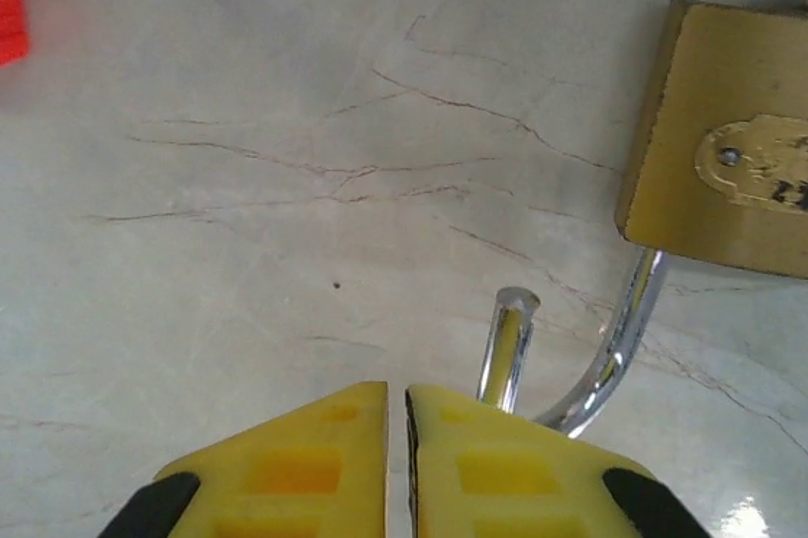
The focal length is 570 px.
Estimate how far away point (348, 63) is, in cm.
10.1
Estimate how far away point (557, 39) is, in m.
0.10
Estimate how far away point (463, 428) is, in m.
0.07
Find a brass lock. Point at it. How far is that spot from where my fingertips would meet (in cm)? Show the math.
Where the fingertips would meet: at (398, 412), depth ≈ 9.3 cm
Brass lock: at (741, 177), depth ≈ 8.6 cm
Ahead = object depth − fingertip depth = 8.6 − 9.3 = -0.7 cm
Right of the fingertips ≈ 5.2 cm
Down from the fingertips ≈ -3.8 cm
Total distance = √(ahead² + right² + down²) = √((-0.7)² + 5.2² + (-3.8)²) = 6.5 cm
